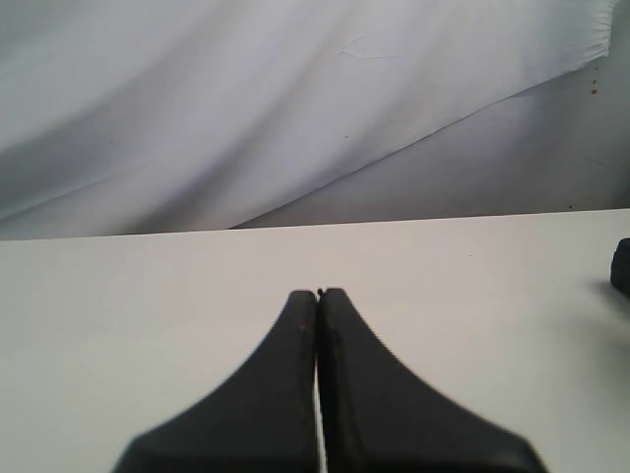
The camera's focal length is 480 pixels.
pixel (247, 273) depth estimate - 604 mm
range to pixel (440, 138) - 1047 mm
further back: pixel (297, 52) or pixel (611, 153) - pixel (611, 153)
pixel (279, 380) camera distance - 75 mm
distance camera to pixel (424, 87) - 978 mm
